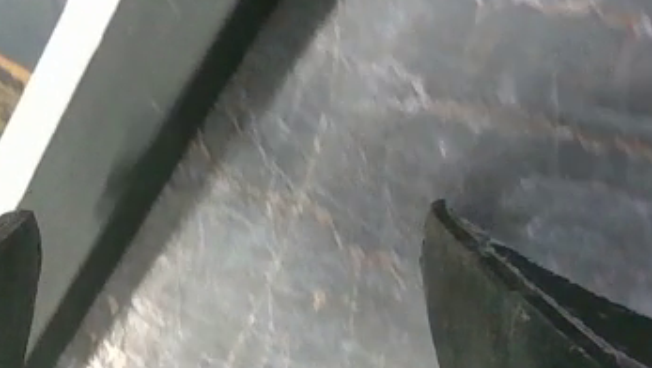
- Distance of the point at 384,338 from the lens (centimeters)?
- About 17.1 cm from the camera.
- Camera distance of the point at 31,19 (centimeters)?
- I'd say 17.4 cm.
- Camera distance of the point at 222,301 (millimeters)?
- It's 186 mm away.
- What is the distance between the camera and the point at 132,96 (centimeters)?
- About 17.1 cm.
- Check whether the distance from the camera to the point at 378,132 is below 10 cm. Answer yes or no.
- No
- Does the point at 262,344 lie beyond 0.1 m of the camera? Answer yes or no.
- Yes
